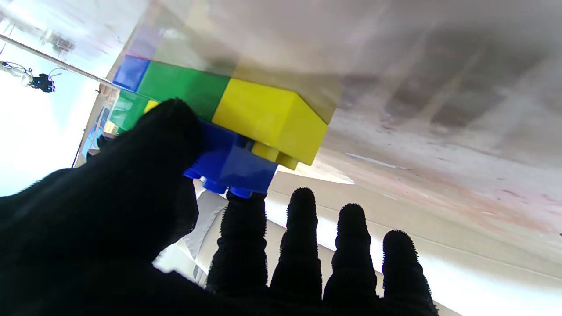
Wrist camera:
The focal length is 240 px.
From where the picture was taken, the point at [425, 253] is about 38.8 centimetres away.
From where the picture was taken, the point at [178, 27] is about 6.6 centimetres away.
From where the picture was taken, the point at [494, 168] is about 7.4 centimetres away.
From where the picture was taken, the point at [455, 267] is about 36.4 centimetres away.
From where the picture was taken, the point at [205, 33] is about 6.1 centimetres away.
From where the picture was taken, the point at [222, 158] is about 8.2 centimetres away.
